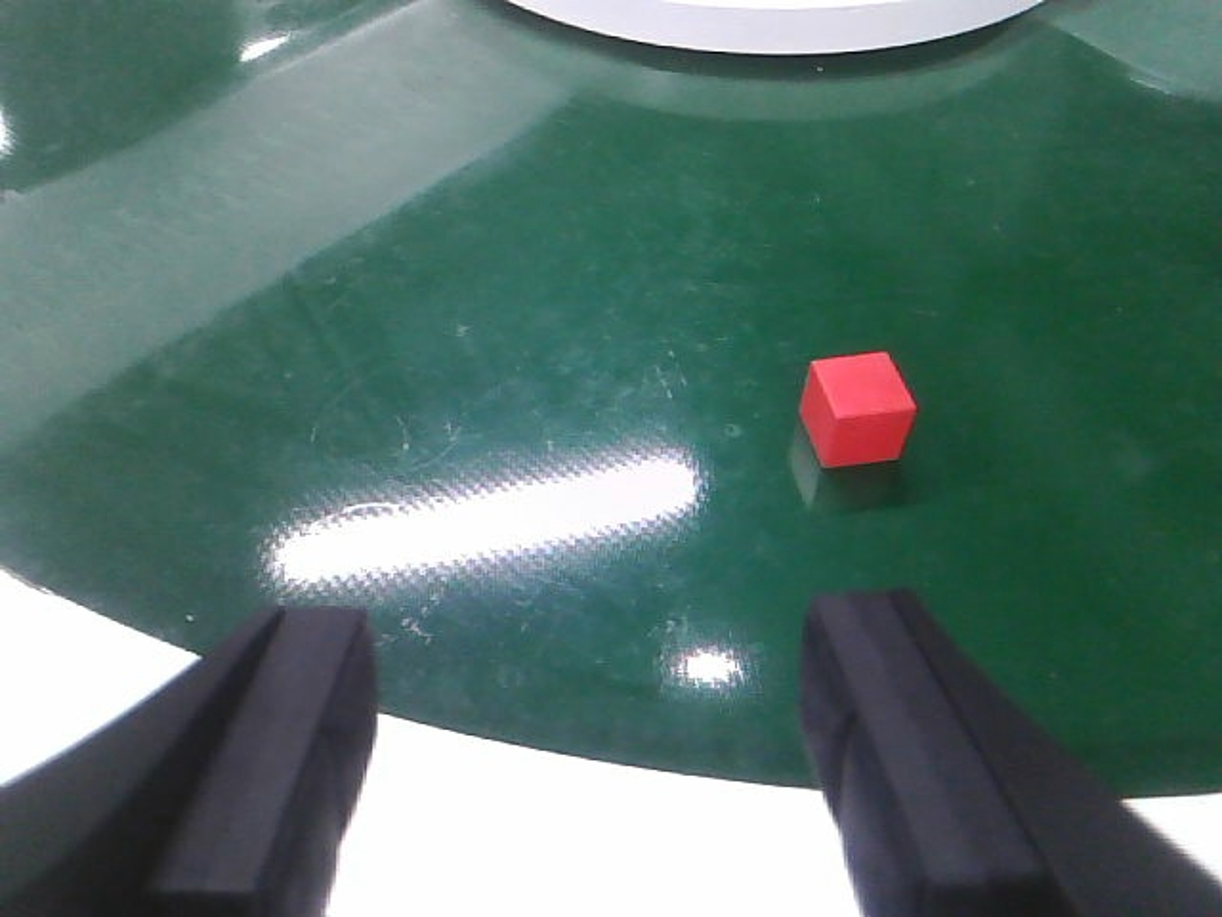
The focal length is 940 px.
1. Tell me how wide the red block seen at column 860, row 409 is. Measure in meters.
Roughly 0.049 m
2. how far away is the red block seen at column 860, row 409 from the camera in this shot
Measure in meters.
Roughly 0.396 m
